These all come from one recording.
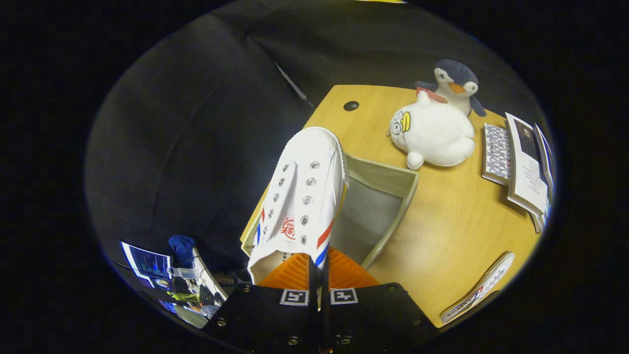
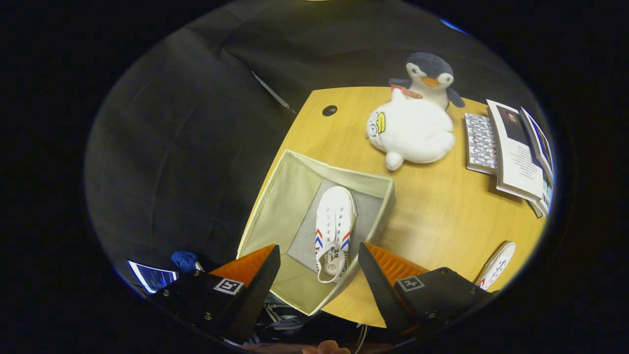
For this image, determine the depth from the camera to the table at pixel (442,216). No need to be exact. 260 mm
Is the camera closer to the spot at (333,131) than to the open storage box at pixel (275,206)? no
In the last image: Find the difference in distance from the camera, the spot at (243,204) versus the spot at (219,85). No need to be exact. 409 mm
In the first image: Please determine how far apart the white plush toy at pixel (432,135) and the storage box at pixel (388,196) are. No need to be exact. 176 mm
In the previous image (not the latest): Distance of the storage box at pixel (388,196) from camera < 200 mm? no
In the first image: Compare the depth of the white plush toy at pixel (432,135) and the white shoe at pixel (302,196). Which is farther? the white plush toy
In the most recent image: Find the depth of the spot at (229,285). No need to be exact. 63 mm
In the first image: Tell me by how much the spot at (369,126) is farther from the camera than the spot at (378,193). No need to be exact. 87 mm
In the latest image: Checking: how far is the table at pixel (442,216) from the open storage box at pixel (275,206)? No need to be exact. 349 mm
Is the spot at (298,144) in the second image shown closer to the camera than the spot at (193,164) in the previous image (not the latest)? yes
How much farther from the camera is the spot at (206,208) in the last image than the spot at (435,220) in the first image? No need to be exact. 485 mm
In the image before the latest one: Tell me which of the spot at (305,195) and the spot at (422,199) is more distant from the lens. the spot at (422,199)
